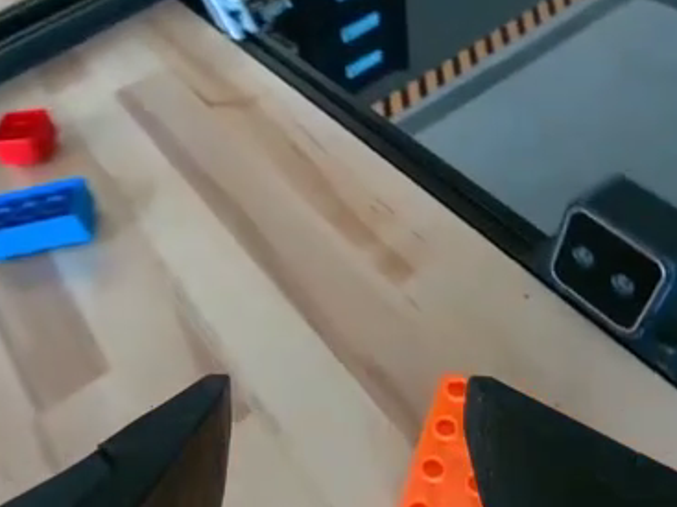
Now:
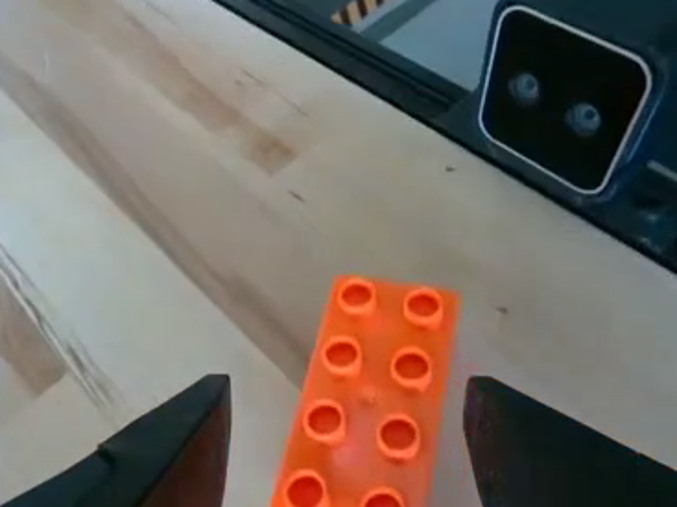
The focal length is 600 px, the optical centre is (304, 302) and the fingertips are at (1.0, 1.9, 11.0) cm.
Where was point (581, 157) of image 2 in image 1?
[621, 308]
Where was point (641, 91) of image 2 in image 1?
[658, 278]
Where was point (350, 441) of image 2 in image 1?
[448, 484]
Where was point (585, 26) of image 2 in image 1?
[623, 231]
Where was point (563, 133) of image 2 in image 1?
[609, 290]
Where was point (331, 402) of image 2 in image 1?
[437, 458]
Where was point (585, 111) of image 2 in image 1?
[624, 279]
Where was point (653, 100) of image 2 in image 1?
[667, 285]
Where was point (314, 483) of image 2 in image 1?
out of view
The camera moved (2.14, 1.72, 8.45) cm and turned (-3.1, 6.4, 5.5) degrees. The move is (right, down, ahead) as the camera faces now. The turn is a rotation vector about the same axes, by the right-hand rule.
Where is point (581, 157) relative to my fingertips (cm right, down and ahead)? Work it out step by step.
In image 1: (621, 308)
Lens distortion: small
Corrected for the turn = (621, 308) rotated by (3.1, -6.4, -5.5) degrees = (538, 250)
Shift in y = 250 - 157 = 93 px
Pixels from centre = 250 - 302 = -52 px
Depth = (focal length × move down - pixels from centre × move ahead) / shift = (600 × 1.72 - (-52) × 8.45) / 93 = (1032 - (-439.4)) / 93 = 1471.4 / 93 = 15.8 cm
Right of the camera = (x - centre x) × depth / focal length = (581 - 304) × 15.8 / 600 = 7.3 cm
Down from the camera = (y - centre y) × depth / focal length = (157 - 302) × 15.8 / 600 = -3.8 cm
Offset = (right, down, depth) - fingertips = (7.3, -3.8, 15.8) - (1.0, 1.9, 11.0) = (6.3, -5.7, 4.8) cm
Between the fingers? no
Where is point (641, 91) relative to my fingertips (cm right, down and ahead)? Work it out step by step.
In image 1: (658, 278)
Lens distortion: small
Corrected for the turn = (658, 278) rotated by (3.1, -6.4, -5.5) degrees = (569, 219)
Shift in y = 219 - 91 = 128 px
Pixels from centre = 219 - 302 = -83 px
Depth = (focal length × move down - pixels from centre × move ahead) / shift = (600 × 1.72 - (-83) × 8.45) / 128 = (1032 - (-701.35)) / 128 = 1733.35 / 128 = 13.5 cm
Right of the camera = (x - centre x) × depth / focal length = (641 - 304) × 13.5 / 600 = 7.6 cm
Down from the camera = (y - centre y) × depth / focal length = (91 - 302) × 13.5 / 600 = -4.7 cm
Offset = (right, down, depth) - fingertips = (7.6, -4.7, 13.5) - (1.0, 1.9, 11.0) = (6.6, -6.6, 2.5) cm
Between the fingers? no
